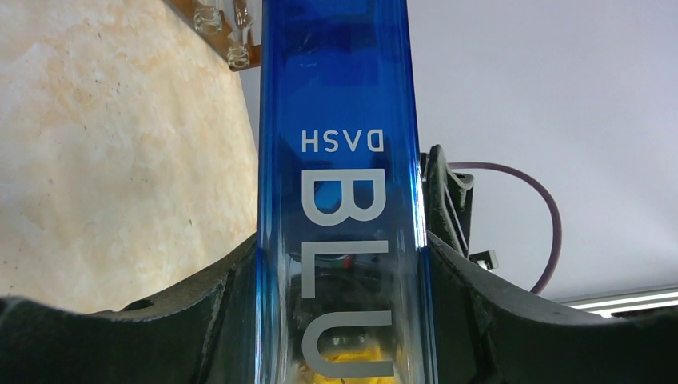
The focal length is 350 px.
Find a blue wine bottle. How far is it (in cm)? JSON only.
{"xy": [344, 326], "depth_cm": 10.6}
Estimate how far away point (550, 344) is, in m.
0.051
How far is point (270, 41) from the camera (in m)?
0.130
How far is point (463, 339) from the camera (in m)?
0.088
